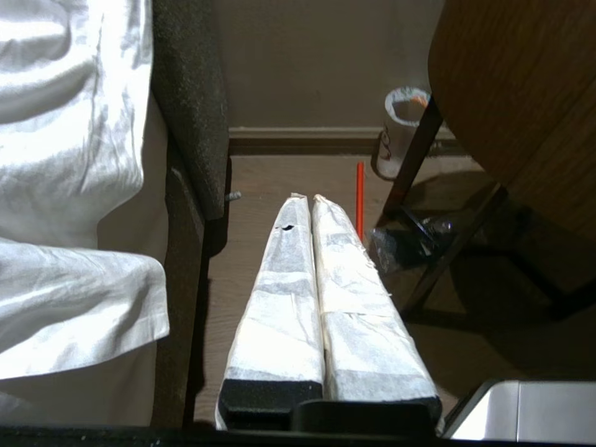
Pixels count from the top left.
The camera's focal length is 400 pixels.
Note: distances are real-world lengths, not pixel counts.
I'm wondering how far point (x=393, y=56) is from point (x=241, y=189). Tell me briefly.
Going straight from point (x=241, y=189) to point (x=393, y=56) covers 416 millimetres.
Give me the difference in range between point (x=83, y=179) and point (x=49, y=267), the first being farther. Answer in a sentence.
Behind point (x=49, y=267), at a greater camera distance, sits point (x=83, y=179), by 35 millimetres.
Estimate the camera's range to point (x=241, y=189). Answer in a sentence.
From the viewpoint of this photo, point (x=241, y=189) is 928 millimetres away.
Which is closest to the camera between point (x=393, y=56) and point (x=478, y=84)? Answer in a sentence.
Between point (x=393, y=56) and point (x=478, y=84), the one closer to the camera is point (x=478, y=84).
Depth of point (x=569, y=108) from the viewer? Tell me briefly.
The z-distance from the camera to point (x=569, y=108) is 288 millimetres.
